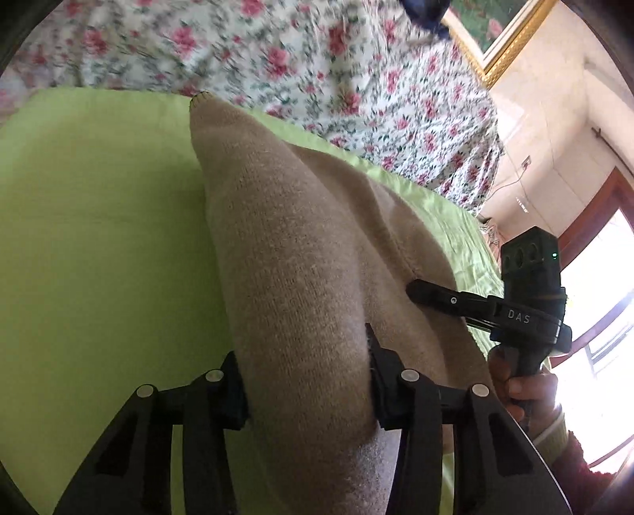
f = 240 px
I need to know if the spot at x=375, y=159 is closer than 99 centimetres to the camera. yep
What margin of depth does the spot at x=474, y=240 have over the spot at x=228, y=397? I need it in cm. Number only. 53.2
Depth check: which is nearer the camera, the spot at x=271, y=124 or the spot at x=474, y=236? spot at x=271, y=124
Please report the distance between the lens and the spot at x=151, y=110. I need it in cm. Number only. 21.0
